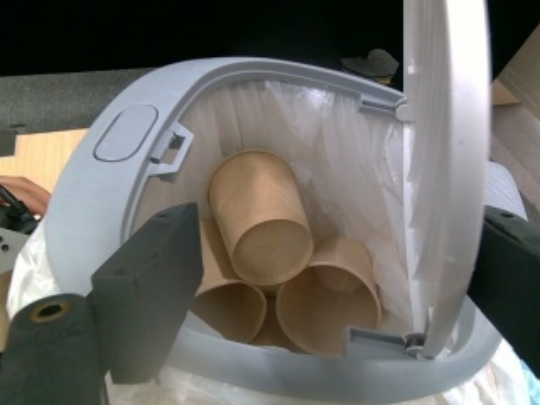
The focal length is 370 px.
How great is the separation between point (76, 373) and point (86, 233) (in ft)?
0.35

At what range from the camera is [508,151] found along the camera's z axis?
61.97 inches

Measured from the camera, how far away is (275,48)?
4.886ft

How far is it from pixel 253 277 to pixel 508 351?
0.15 metres

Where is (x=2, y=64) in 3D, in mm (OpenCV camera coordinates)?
(-908, -469, 1310)

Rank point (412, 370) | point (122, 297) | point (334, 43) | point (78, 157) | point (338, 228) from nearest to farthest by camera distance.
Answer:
point (122, 297) < point (412, 370) < point (78, 157) < point (338, 228) < point (334, 43)

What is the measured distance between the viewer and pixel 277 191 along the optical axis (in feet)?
0.80

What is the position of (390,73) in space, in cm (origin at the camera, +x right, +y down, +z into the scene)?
(56.0, -59.8, 165.7)

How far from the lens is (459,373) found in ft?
0.43

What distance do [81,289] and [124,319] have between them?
8.0cm

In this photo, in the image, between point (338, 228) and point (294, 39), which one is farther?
point (294, 39)

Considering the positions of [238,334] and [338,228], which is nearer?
[238,334]

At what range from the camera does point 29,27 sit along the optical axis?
1229mm

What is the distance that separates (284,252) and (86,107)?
1.42 meters

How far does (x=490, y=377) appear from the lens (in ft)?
0.44

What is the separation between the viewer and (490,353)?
13.7cm

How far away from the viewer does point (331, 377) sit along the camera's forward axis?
12.5 cm
